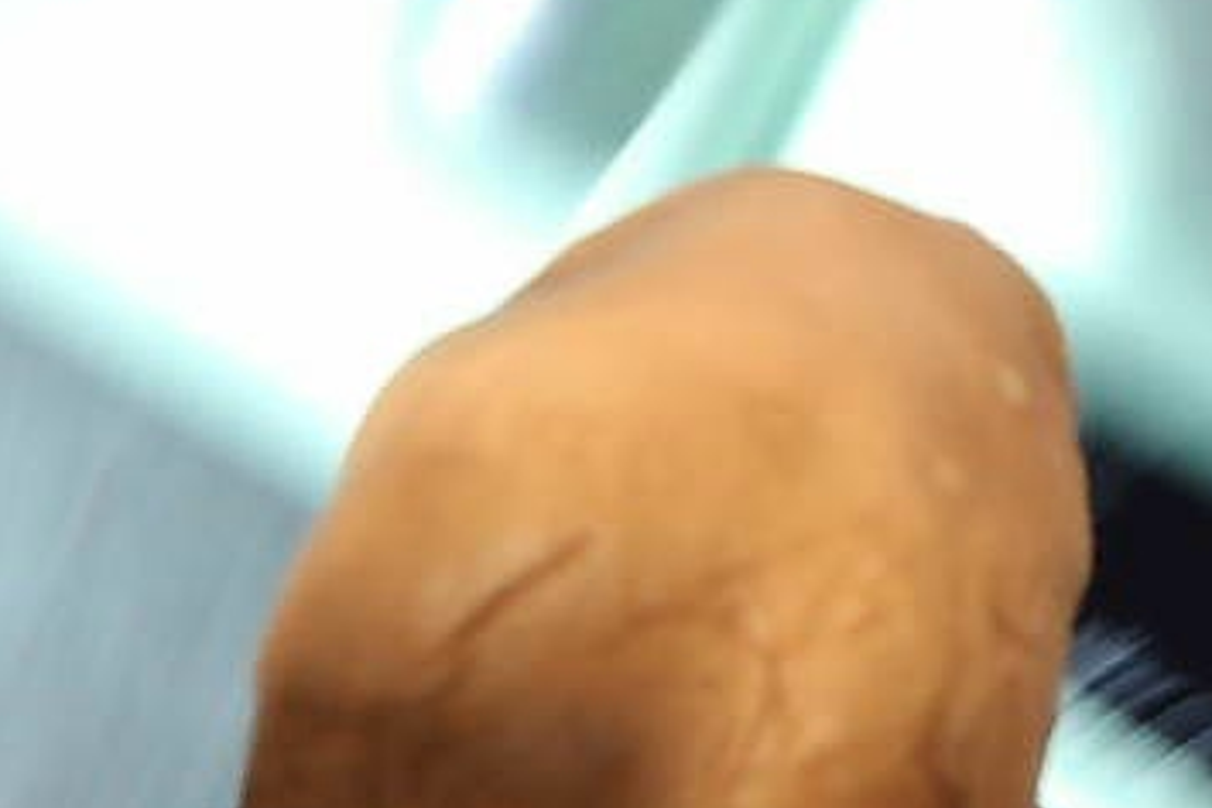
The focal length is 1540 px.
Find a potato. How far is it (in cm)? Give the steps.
Pixel: (672, 751)
Endpoints: (258, 715), (1052, 715)
Size in the image = 1052 - 258 = 794 px
True size ≈ 4.6 cm
Depth = focal length × true size / size in the image = 1540 × 4.6 / 794 = 8.9 cm
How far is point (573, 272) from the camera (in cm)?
9.7
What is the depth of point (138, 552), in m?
0.356
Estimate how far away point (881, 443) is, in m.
0.082
